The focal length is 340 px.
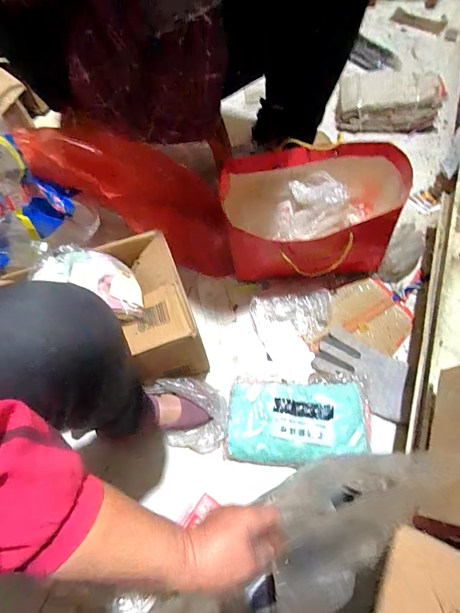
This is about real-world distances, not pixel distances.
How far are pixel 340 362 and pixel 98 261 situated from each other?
1.603ft

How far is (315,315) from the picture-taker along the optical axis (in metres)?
0.706

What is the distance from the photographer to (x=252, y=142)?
96.5cm

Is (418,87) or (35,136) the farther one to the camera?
(418,87)

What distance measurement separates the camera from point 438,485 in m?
0.346

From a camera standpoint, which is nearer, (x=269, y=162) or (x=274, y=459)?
(x=274, y=459)

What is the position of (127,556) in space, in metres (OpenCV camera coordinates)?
(-0.080, 0.196, 0.263)

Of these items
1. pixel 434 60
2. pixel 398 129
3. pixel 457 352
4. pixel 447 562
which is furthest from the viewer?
pixel 434 60

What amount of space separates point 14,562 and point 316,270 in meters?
0.589

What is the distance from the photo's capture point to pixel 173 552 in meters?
0.283

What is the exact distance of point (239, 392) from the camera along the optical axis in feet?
2.098

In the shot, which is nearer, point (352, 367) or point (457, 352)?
point (457, 352)

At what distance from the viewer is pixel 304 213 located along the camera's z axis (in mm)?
681

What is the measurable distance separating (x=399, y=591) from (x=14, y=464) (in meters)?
0.345

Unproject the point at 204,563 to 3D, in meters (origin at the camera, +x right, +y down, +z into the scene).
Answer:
(-0.022, 0.222, 0.290)

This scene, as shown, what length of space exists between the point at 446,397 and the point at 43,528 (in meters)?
0.454

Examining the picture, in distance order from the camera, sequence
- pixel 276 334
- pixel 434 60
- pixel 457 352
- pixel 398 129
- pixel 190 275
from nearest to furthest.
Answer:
1. pixel 457 352
2. pixel 276 334
3. pixel 190 275
4. pixel 398 129
5. pixel 434 60

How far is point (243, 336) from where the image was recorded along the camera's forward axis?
722mm

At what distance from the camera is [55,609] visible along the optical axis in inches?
20.08

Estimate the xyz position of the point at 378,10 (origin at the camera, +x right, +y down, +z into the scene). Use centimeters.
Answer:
(49.0, -97.9, 111.0)

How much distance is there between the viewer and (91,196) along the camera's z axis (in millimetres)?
704

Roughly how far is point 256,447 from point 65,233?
0.567m

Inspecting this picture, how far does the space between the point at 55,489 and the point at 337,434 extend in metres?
0.478
